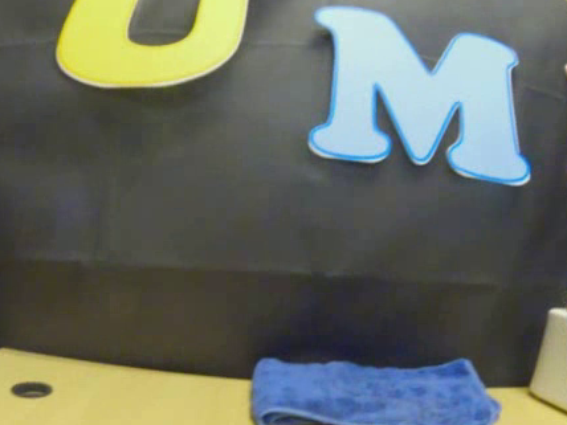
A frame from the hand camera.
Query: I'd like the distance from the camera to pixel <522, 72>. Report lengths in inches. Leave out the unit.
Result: 27.0
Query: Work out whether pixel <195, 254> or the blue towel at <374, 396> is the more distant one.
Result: pixel <195, 254>
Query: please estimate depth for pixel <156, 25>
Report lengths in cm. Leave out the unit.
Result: 62.0
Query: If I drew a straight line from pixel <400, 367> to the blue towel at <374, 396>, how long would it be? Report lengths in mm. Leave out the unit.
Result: 136
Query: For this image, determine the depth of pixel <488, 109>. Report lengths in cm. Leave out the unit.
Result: 65.5
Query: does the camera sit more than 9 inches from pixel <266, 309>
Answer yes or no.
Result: Yes.
